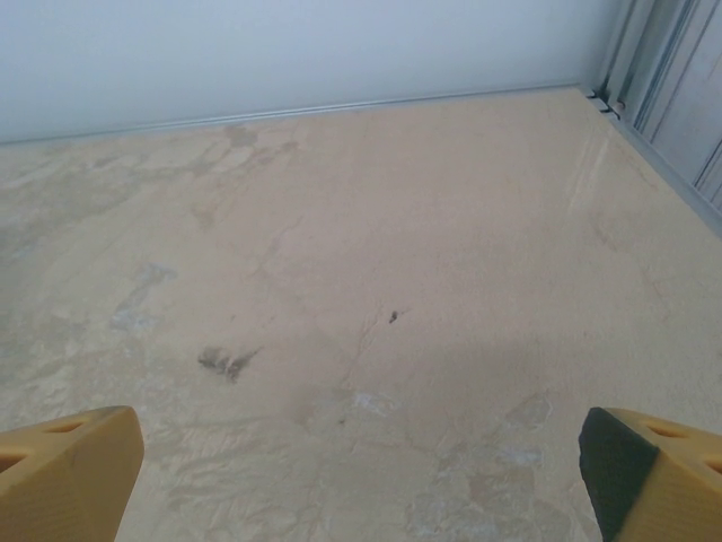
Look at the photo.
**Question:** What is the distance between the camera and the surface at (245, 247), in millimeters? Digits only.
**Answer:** 310

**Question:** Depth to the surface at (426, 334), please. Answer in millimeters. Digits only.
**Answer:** 252

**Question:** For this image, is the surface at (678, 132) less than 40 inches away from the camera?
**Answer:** yes

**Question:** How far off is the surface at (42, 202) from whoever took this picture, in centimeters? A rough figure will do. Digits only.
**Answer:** 36

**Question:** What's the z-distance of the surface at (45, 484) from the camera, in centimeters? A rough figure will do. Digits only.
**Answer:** 7

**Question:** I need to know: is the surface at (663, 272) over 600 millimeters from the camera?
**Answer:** no

